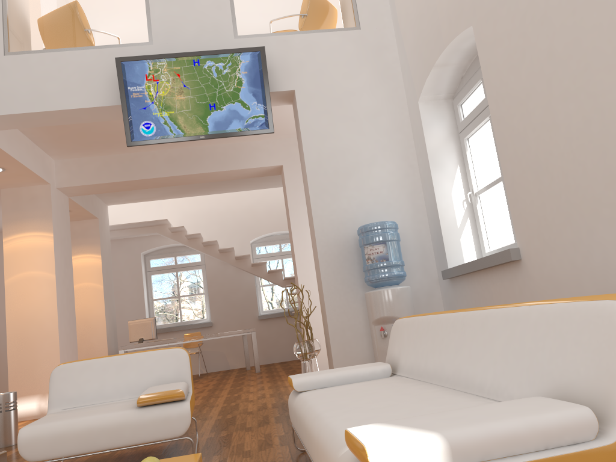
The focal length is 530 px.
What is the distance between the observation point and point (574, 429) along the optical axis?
3.85 feet

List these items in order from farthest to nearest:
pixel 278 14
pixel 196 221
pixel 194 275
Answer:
pixel 194 275
pixel 196 221
pixel 278 14

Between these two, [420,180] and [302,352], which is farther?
[420,180]

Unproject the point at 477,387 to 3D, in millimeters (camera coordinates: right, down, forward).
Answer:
(595, 548, 1867)

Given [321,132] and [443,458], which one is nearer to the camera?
[443,458]

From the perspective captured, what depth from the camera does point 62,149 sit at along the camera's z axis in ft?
23.2

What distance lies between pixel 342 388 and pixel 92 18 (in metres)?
4.55

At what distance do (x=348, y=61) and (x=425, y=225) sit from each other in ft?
6.03

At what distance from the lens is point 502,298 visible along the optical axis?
3853mm

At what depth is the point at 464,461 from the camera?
3.71 feet

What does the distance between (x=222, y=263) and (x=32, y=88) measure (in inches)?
260

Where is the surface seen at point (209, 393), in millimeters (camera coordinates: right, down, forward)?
(-1255, 2064, 6766)

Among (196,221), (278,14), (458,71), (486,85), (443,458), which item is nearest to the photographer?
(443,458)

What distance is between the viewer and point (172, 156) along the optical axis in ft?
24.9

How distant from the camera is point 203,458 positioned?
3.14 m

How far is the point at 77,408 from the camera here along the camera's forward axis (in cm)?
343

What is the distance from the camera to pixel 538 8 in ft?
9.86

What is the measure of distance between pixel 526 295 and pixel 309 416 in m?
2.00

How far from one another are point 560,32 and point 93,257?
826 cm

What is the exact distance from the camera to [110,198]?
9.66 metres

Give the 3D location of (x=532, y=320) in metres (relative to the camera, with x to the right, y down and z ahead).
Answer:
(0.68, 0.27, 1.62)

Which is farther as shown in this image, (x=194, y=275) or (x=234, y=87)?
(x=194, y=275)

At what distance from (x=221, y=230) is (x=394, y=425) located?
34.0 feet
